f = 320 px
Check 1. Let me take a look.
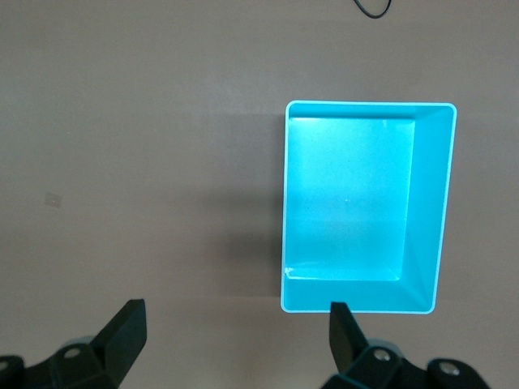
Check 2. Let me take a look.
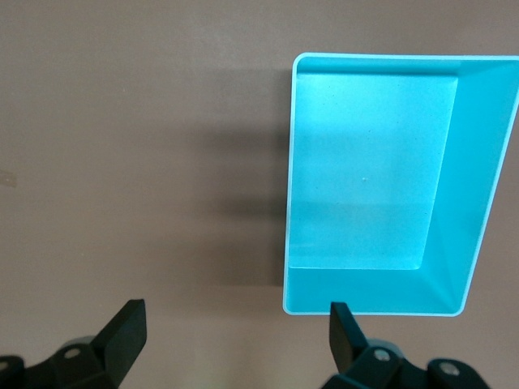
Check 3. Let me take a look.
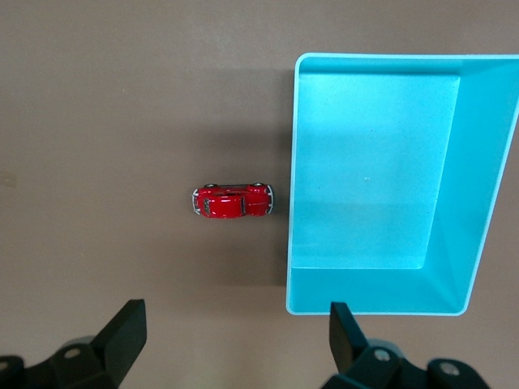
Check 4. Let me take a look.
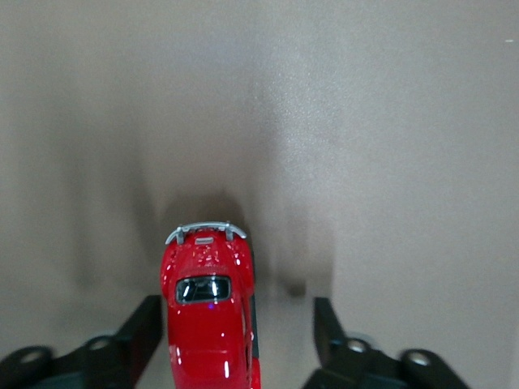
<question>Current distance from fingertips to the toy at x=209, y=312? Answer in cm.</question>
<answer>It's 3.8cm.</answer>
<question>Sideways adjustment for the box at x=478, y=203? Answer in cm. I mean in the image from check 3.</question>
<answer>Estimate: 28.3cm right.</answer>
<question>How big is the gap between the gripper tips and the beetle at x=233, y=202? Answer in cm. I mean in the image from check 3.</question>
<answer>The gap is 27.1cm.</answer>
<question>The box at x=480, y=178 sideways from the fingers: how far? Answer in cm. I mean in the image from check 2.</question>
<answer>Close to 28.0cm right.</answer>
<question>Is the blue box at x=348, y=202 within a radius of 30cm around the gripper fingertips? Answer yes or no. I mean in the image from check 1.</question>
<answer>no</answer>
